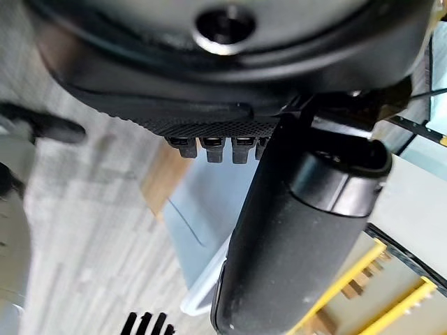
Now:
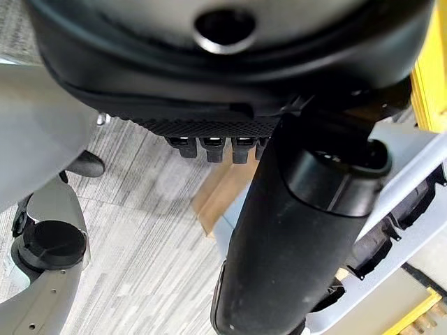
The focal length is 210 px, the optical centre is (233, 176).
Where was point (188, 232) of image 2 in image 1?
[144, 216]
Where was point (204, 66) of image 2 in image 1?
on the gripper
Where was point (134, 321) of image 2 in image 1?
[104, 302]
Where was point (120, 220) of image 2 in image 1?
[65, 212]
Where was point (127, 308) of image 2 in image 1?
[94, 291]
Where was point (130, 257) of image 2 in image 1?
[86, 246]
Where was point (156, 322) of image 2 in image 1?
[128, 300]
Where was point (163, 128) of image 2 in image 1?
on the gripper
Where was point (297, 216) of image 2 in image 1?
on the gripper
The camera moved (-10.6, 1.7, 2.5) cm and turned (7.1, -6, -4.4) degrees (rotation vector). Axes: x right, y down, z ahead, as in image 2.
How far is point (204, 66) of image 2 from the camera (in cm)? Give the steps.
In image 1: it moves with the camera, so can't triangulate
Depth by eye ≈ 4.5 cm
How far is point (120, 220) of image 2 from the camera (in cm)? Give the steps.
In image 1: (65, 212)
Lens distortion: small
Without the rotation = (65, 212) rotated by (-7.1, 6, 4.4) degrees = (92, 224)
Disparity in x = 92 - 120 = -28 px
Pixels from centre = 92 - 233 = -141 px
Depth = (focal length * move right - pixels from centre * move ahead) / disparity = (210 * (-10.6) - (-141) * 2.5) / (-28) = (-2226 - (-352.5)) / (-28) = -1873.5 / (-28) = 66.9 cm
